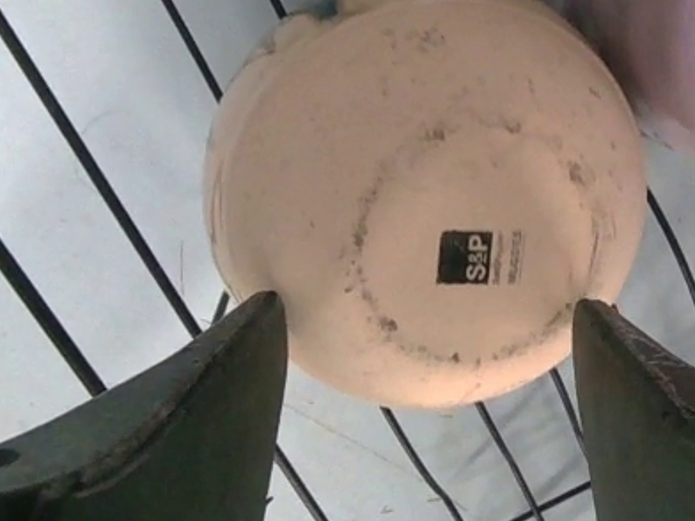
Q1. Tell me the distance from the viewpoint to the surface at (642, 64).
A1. About 6 inches.

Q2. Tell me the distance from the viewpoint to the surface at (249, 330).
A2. About 5 inches.

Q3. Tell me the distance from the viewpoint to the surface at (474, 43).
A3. About 5 inches.

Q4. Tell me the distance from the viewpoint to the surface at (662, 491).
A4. About 3 inches.

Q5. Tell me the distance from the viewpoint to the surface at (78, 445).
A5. About 3 inches.

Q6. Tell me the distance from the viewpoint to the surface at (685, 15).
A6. About 5 inches.

